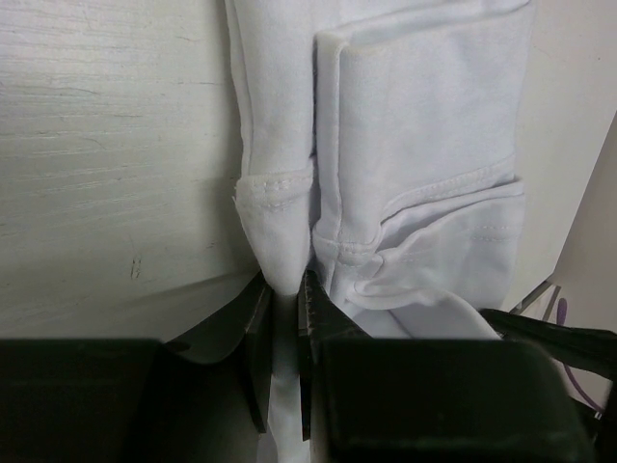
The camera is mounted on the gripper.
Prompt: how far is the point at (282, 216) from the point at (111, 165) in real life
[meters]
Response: 0.050m

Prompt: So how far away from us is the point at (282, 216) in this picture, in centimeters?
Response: 11.8cm

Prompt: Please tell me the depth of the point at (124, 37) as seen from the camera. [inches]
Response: 3.4in

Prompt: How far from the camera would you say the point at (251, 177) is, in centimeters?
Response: 11.5cm

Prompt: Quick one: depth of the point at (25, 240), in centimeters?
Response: 8.7cm

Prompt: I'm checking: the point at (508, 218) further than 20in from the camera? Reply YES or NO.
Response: NO

